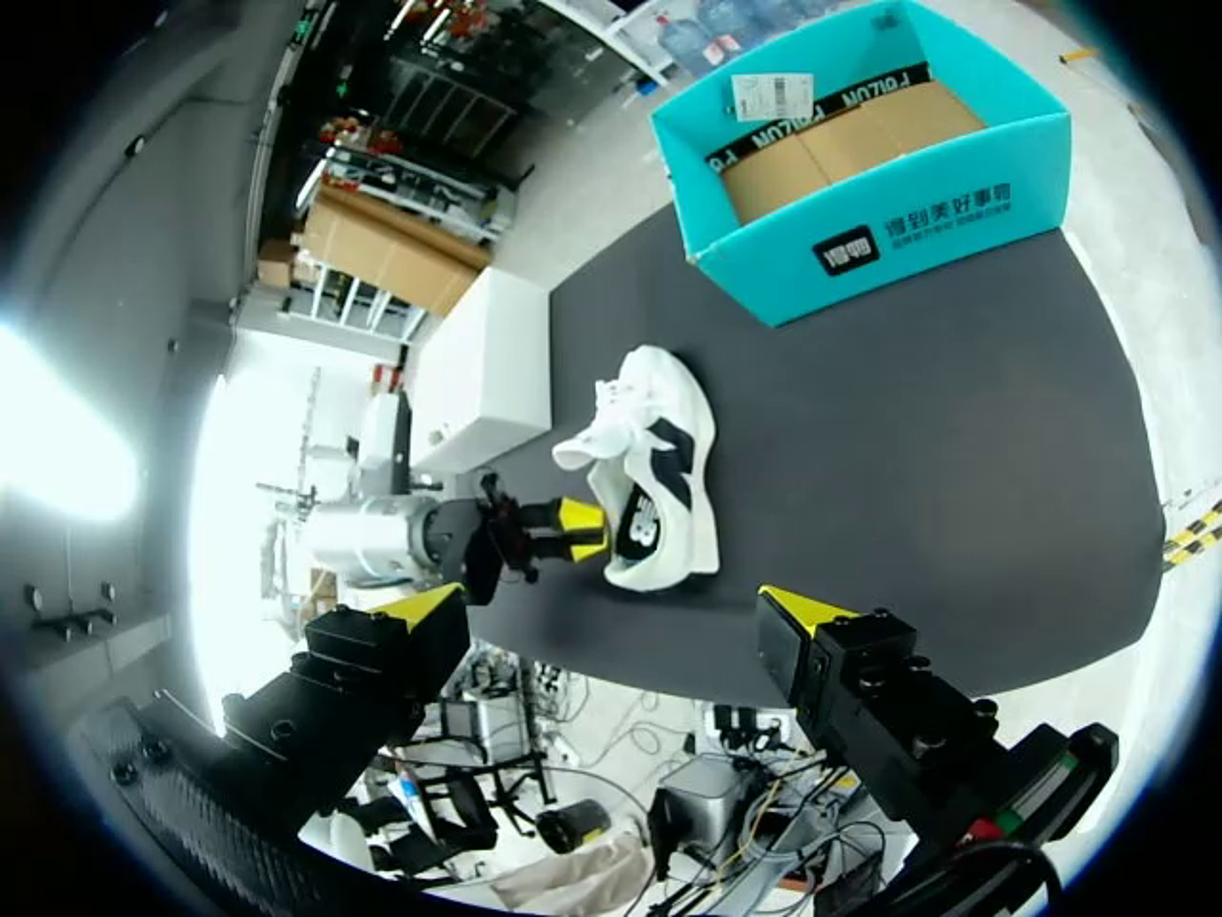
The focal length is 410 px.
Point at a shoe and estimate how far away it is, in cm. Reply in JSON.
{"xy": [646, 440], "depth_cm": 41.6}
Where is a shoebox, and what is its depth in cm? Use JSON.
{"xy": [867, 151], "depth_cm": 31.7}
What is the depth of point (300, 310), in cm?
387.5
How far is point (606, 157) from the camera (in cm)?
223.4
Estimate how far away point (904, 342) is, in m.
0.306
